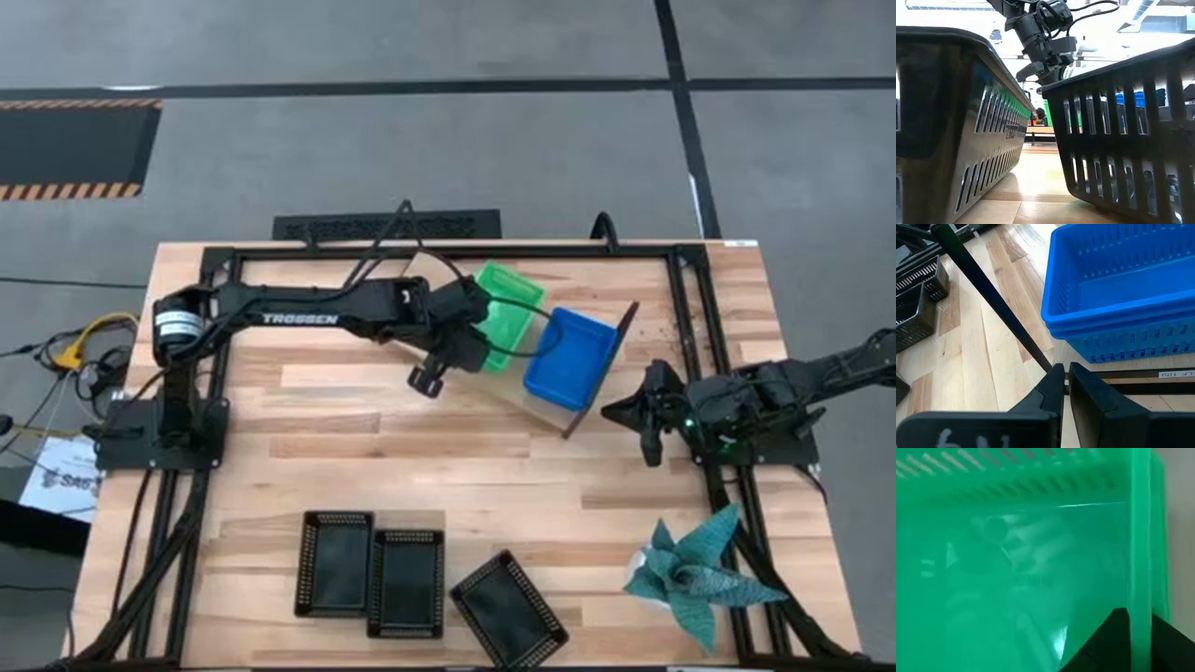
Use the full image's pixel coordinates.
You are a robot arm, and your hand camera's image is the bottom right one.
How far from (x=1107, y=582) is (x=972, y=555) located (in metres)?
0.080

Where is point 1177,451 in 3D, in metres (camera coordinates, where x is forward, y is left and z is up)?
(0.164, -0.068, 0.056)

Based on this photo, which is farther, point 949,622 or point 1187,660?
point 949,622

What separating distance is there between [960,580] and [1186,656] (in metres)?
0.156

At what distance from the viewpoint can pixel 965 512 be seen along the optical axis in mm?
202

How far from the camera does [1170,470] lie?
0.167 meters

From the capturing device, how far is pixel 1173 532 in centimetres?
16.6

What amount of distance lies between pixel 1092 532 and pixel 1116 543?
0.046 feet

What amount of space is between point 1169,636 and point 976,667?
14.2 centimetres

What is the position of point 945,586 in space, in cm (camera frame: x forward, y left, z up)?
(20.6, 5.7, -1.6)

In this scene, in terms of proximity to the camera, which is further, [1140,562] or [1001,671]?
[1001,671]

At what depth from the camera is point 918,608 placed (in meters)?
0.213

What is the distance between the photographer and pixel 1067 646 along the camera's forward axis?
0.574 feet

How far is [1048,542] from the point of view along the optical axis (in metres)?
0.182

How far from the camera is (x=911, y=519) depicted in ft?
0.711

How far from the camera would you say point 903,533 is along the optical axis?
0.218 m

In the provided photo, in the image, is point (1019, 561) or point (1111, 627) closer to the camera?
point (1111, 627)
